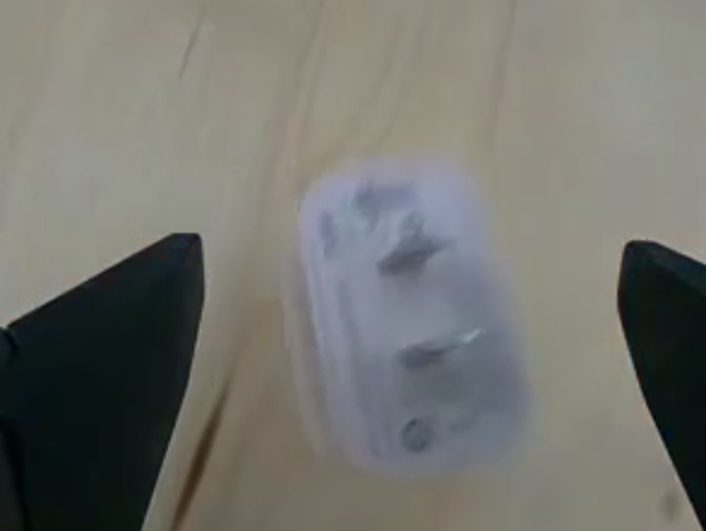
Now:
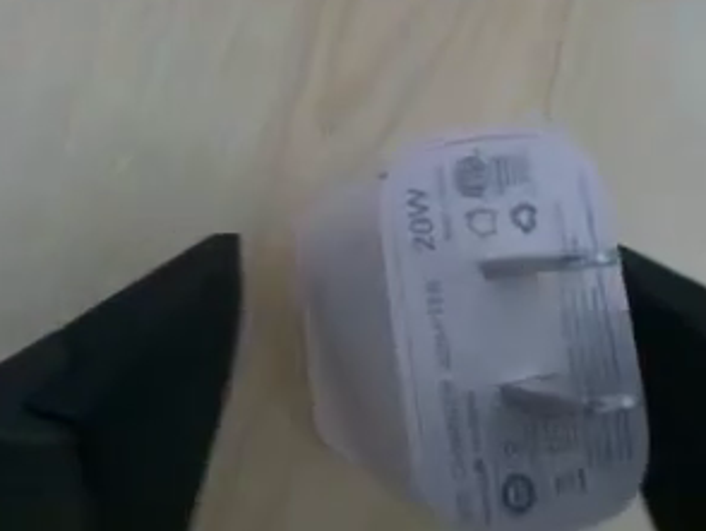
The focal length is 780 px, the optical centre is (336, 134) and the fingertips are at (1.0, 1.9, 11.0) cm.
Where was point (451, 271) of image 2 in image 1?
[355, 271]
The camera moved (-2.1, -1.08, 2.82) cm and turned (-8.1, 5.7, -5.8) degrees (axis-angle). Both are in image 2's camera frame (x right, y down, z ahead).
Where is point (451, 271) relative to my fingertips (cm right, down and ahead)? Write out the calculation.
In image 1: (355, 271)
Lens distortion: small
With the camera's turn undone = (355, 271) rotated by (8.1, -5.7, 5.8) degrees = (269, 157)
Disparity in x = 269 − 451 = -182 px
Pixels from centre = 269 − 336 = -67 px
Depth = (focal length × move right − pixels from centre × move ahead) / disparity = (780 × (-2.1) − (-67) × 2.82) / (-182) = (-1638 − (-188.94)) / (-182) = -1449.06 / (-182) = 8.0 cm
Right of the camera = (x − centre x) × depth / focal length = (451 − 336) × 8.0 / 780 = 1.2 cm
Down from the camera = (y − centre y) × depth / focal length = (271 − 134) × 8.0 / 780 = 1.4 cm
From the fingertips = (right, down, depth) − fingertips = (1.2, 1.4, 8.0) − (1.0, 1.9, 11.0) = (0.2, -0.5, -3.0) cm
If I closed now, would that point be between the fingertips? maybe
